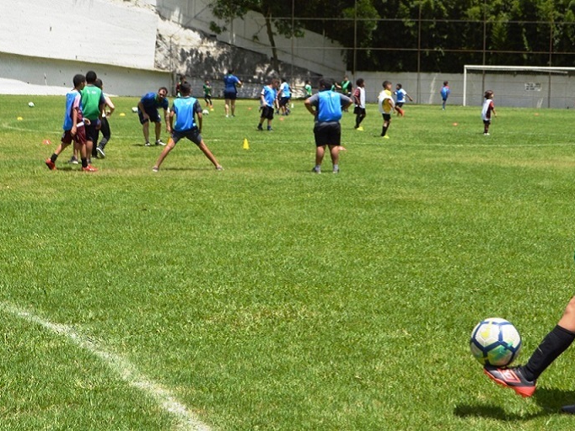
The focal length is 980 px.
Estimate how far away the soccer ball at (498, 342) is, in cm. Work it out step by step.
Edges: (469, 342), (521, 342)
Real span ≈ 27.9 cm
Span in pixels = 521 - 469 = 52 px
Distance from the camera = focal length * real span / span in pixels = 980 * 27.9 / 52 = 525.8 cm
